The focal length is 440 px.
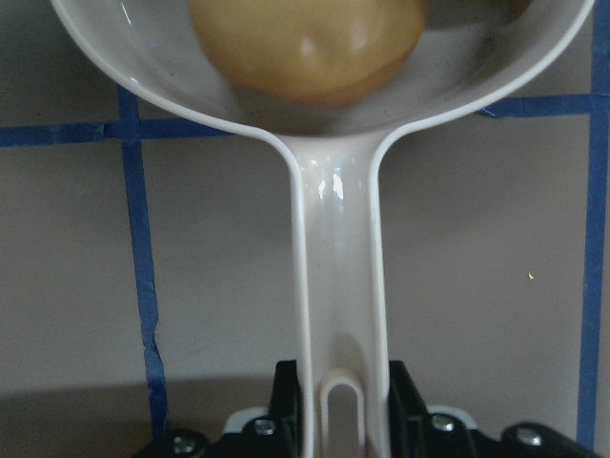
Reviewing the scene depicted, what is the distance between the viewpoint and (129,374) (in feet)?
0.80

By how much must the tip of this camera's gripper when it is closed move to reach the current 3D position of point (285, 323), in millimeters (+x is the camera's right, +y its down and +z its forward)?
(-23, -7, 79)

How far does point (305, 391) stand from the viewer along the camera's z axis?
0.13 metres

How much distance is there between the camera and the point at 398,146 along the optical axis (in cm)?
22.6

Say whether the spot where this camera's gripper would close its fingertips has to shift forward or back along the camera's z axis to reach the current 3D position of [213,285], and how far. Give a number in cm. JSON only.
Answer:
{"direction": "forward", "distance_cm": 7.7}

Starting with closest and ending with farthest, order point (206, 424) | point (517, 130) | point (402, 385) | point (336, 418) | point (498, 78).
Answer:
point (402, 385) < point (336, 418) < point (498, 78) < point (517, 130) < point (206, 424)

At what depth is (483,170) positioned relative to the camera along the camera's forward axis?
0.746 feet

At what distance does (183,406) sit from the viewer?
0.25 meters

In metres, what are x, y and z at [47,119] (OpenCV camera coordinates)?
(-0.133, -0.056, 0.226)

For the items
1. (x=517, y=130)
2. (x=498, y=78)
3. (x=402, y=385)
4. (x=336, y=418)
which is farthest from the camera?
(x=517, y=130)

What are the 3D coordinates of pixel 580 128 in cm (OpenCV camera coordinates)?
(13.9, -5.1, 22.4)

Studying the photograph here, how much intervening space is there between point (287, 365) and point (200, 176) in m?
0.12

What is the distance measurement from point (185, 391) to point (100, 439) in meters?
0.06

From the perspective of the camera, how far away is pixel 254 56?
198 millimetres

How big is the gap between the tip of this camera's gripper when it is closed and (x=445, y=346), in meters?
0.10

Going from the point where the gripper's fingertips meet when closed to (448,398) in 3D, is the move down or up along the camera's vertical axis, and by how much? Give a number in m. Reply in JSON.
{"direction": "down", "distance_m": 0.036}

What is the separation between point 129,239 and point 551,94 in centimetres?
22.9

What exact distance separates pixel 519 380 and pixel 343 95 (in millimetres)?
180

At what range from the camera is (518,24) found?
7.68 inches

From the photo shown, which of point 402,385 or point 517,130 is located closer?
point 402,385

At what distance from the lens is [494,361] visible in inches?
9.50

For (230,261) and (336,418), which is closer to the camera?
(336,418)

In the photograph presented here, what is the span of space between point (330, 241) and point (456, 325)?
119 millimetres

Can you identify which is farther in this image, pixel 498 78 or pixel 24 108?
pixel 24 108

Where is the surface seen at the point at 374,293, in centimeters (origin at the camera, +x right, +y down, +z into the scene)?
(2.3, 2.2, 15.2)

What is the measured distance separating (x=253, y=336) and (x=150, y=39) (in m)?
0.16

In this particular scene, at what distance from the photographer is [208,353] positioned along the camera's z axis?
0.793ft
